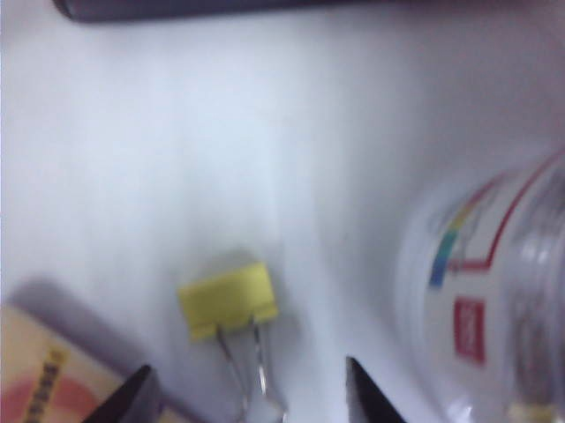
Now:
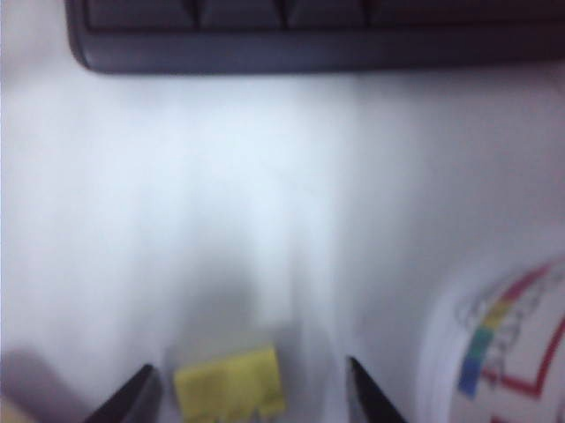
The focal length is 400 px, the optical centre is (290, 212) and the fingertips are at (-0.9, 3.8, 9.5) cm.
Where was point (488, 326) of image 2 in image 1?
[454, 227]
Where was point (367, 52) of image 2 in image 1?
out of view
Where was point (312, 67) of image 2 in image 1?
[287, 2]
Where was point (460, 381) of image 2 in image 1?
[431, 278]
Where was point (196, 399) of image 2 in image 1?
[198, 310]
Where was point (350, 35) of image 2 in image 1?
out of view
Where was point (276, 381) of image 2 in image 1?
[268, 290]
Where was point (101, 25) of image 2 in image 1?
out of view
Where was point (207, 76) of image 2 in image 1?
[188, 18]
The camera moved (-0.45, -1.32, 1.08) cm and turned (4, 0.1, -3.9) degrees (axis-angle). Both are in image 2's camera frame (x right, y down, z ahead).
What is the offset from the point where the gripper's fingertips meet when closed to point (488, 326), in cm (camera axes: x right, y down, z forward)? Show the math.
In image 1: (454, 227)
Lens distortion: small
Without the rotation = (454, 227) rotated by (-4, -0.1, 3.9) degrees = (452, 266)
Parallax in y = 266 - 326 = -60 px
Pixels from centre = 266 - 212 = 54 px
Depth = (focal length · move down - pixels from centre · move ahead) / parallax = (400 · (-1.32) - 54 · 1.08) / (-60) = (-528 - 58.32) / (-60) = -586.32 / (-60) = 9.8 cm
Right of the camera = (x - centre x) · depth / focal length = (488 - 290) · 9.8 / 400 = 4.9 cm
Down from the camera = (y - centre y) · depth / focal length = (326 - 212) · 9.8 / 400 = 2.8 cm
Offset = (right, down, depth) - fingertips = (4.9, 2.8, 9.8) - (-0.9, 3.8, 9.5) = (5.8, -1.0, 0.3) cm
If I closed now, would that point be between the fingertips? no
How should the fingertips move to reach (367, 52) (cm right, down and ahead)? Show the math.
In image 1: out of view, so can't triangulate
Depth by eye ≈ 11.9 cm
Right of the camera = (x - centre x) · depth / focal length = (367 - 290) · 11.9 / 400 = 2.3 cm
Down from the camera = (y - centre y) · depth / focal length = (52 - 212) · 11.9 / 400 = -4.8 cm
Offset = (right, down, depth) - fingertips = (2.3, -4.8, 11.9) - (-0.9, 3.8, 9.5) = (3.2, -8.6, 2.4) cm
If I closed now, would that point be between the fingertips? no
